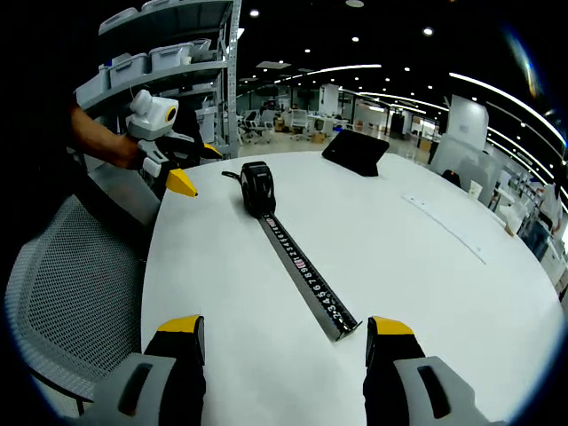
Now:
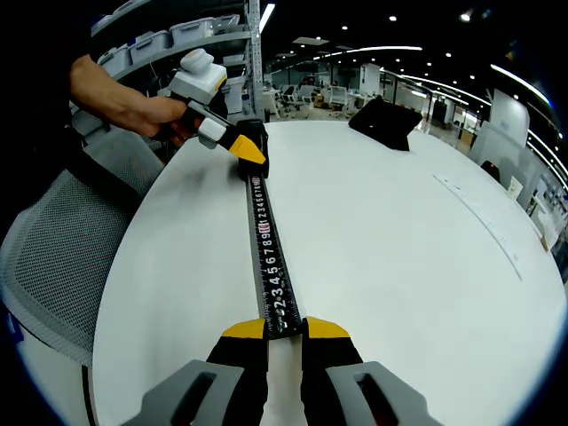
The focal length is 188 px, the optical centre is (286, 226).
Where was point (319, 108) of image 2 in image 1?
[281, 132]
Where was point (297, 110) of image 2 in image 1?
[259, 135]
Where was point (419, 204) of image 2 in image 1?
[395, 224]
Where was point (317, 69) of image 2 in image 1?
[277, 93]
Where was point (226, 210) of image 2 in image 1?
[253, 247]
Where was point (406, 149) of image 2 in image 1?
[376, 174]
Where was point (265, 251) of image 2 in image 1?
[306, 276]
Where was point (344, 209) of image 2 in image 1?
[344, 236]
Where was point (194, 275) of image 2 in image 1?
[250, 305]
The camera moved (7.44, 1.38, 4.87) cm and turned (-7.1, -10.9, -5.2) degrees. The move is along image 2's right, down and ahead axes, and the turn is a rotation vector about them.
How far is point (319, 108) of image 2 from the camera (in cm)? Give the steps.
Same point in image 1: (281, 132)
Lens distortion: too large to triangulate
Depth by eye ≈ 385.3 cm
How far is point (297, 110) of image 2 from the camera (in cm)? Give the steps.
Same point in image 1: (259, 135)
Lens distortion: too large to triangulate
Depth by eye ≈ 376.1 cm
